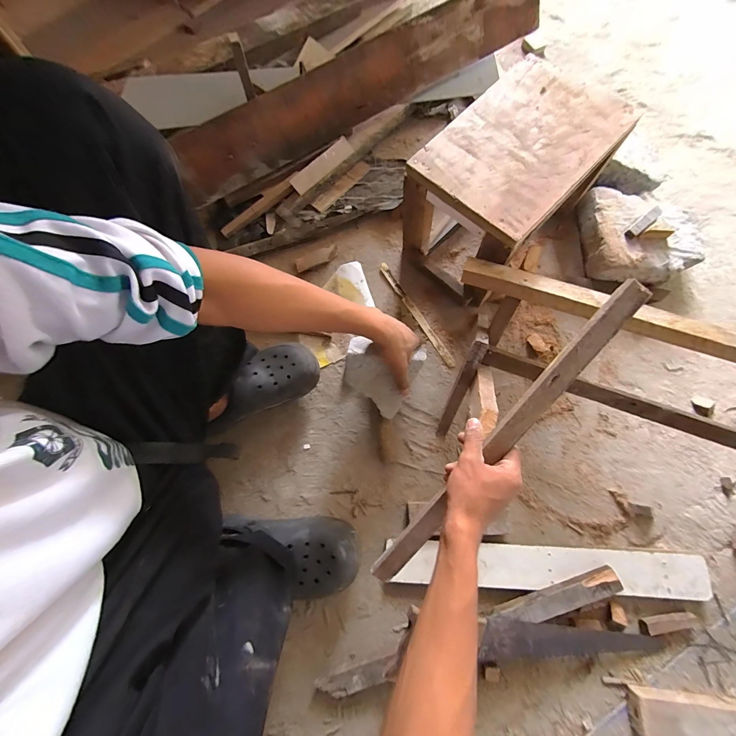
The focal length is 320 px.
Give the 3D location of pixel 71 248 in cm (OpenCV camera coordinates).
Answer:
(-19.4, -7.8, 20.6)

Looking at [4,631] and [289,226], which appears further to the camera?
[289,226]

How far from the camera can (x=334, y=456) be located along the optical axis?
604mm

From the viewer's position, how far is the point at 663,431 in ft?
1.909

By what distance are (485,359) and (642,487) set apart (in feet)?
1.202

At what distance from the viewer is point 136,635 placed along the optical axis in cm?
23.8

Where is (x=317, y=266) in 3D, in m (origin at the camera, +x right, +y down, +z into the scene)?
(-0.114, -0.227, 0.706)

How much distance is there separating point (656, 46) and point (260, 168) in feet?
3.694

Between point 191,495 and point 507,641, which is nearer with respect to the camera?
point 191,495

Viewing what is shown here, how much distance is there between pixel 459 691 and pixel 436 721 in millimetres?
27

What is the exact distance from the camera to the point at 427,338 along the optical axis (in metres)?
0.660

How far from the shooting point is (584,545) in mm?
534

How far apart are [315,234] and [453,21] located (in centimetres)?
56.8

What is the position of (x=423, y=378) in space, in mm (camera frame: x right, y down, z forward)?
(114, 21, 642)

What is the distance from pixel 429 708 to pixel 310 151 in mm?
915

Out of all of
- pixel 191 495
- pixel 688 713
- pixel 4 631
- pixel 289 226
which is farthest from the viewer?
pixel 289 226

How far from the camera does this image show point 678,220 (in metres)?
0.628

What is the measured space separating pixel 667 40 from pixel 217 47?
1.189 metres

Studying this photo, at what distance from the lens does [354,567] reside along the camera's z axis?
0.488 meters

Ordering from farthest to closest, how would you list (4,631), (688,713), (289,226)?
1. (289,226)
2. (688,713)
3. (4,631)

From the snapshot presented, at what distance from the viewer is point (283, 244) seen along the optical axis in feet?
2.365

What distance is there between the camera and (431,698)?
0.841 ft

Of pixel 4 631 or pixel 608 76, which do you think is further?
pixel 608 76
